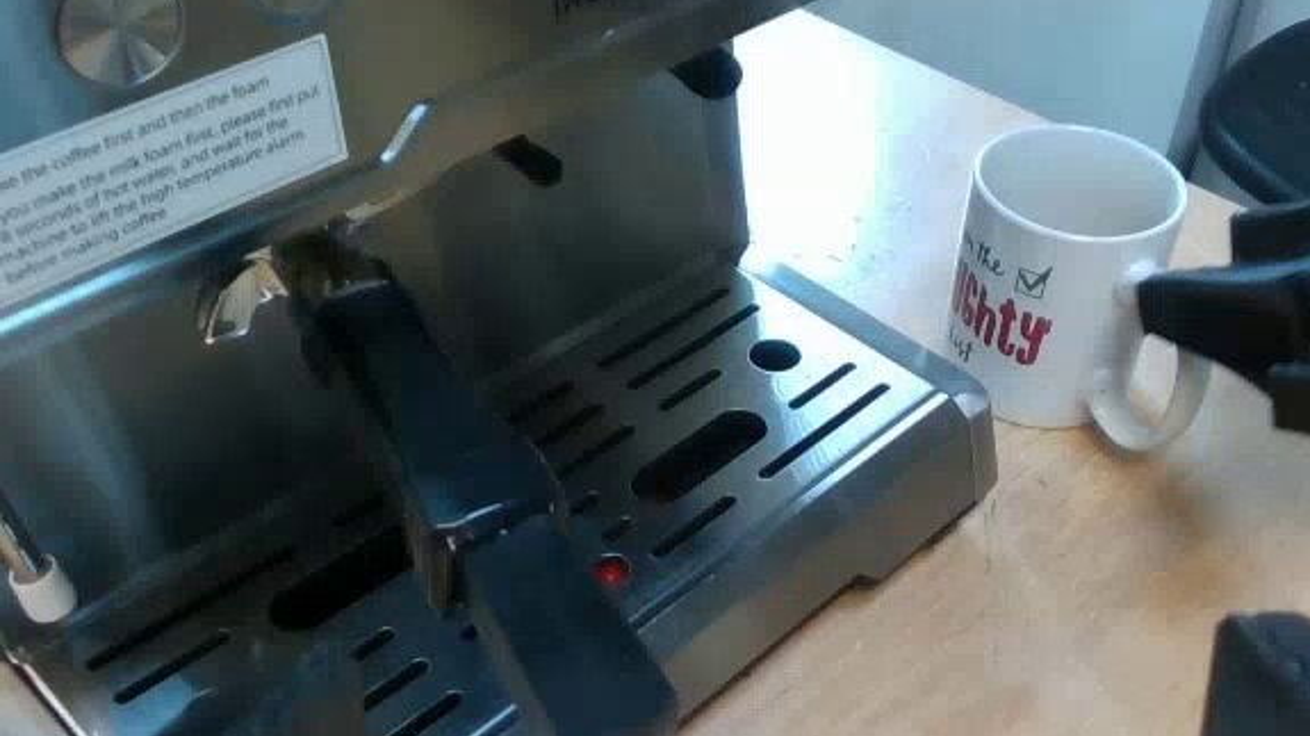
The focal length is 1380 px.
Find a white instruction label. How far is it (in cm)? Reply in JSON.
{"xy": [158, 162], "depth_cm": 21.8}
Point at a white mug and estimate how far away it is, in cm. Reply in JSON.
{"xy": [1065, 272], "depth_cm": 50.2}
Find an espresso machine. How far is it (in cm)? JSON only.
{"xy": [342, 94], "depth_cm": 23.7}
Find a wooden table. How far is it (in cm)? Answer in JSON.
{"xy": [1071, 687], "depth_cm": 46.1}
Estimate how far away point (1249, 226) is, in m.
0.488
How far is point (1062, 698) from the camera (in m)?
0.458
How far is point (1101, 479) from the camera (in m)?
0.537
